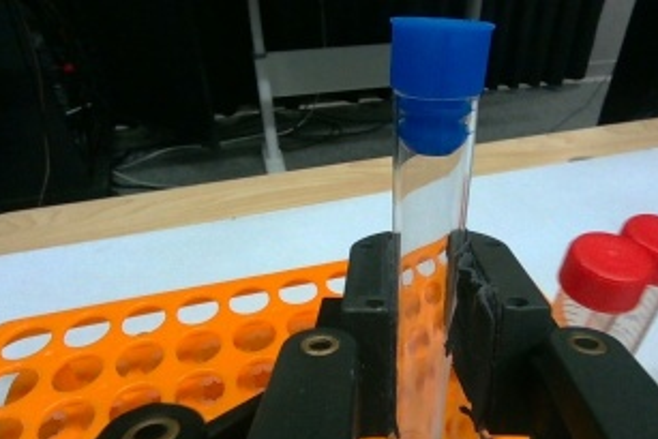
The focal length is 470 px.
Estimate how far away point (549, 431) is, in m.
0.072
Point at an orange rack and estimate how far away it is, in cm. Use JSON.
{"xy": [65, 369], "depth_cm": 18.2}
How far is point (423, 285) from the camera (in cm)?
7.8
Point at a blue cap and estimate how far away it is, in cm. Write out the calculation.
Position in the image: (440, 46)
Edges: (393, 56), (488, 60)
Apparent size = √((488 - 393)² + (60 - 56)²) = 95 px
Real size ≈ 1.3 cm
Distance = focal length × real size / apparent size = 470 × 1.3 / 95 = 6.4 cm
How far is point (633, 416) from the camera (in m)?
0.055
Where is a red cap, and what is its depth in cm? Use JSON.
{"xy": [607, 268], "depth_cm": 11.2}
